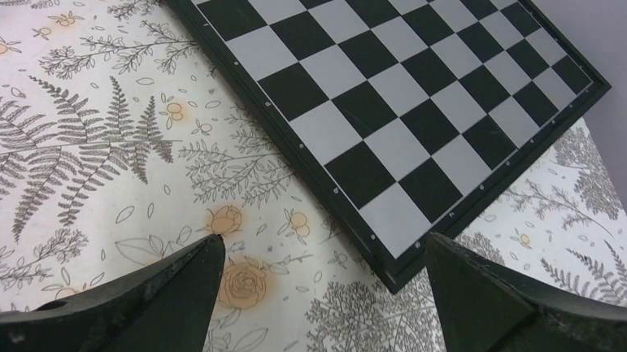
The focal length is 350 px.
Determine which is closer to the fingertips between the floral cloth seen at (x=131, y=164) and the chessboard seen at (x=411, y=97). The floral cloth is nearest.
